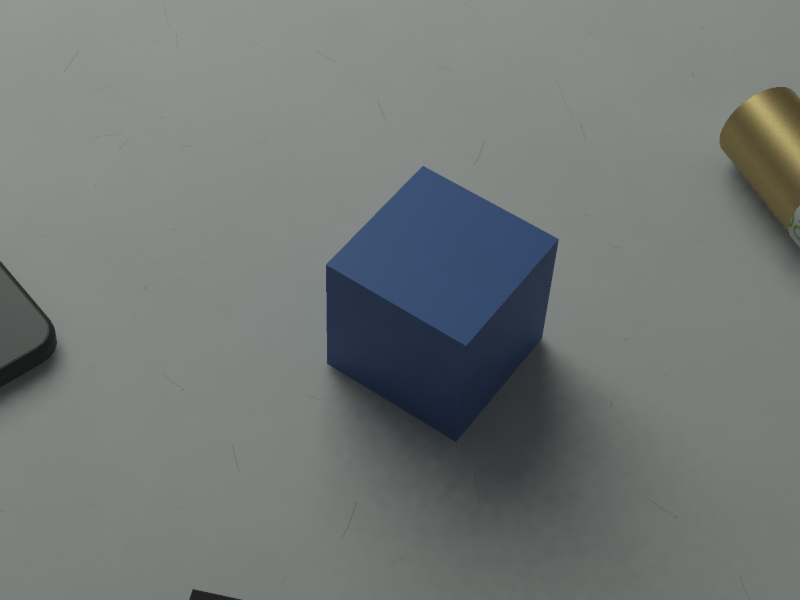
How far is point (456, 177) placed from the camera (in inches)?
22.55

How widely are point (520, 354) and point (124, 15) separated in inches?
8.90

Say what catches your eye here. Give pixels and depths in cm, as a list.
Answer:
- cube [438,301]: 47.0 cm

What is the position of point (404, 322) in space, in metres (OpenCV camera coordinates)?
(0.001, 0.007, 0.473)

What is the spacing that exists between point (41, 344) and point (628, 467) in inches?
7.67

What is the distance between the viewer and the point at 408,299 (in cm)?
47.1

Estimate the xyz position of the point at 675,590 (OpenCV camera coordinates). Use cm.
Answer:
(8.3, 8.8, 47.1)

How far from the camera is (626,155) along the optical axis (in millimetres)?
582

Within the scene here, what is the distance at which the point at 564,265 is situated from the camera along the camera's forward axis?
0.548 metres

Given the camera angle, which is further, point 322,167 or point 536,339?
point 322,167

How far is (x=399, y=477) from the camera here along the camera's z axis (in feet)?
1.616

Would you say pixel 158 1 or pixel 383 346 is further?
pixel 158 1

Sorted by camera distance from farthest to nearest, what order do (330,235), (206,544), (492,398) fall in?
1. (330,235)
2. (492,398)
3. (206,544)

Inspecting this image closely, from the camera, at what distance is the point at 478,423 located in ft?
1.660

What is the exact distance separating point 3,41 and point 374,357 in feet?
0.725

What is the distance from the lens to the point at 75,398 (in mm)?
507

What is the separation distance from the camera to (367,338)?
0.492 meters

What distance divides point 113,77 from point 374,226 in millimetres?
164
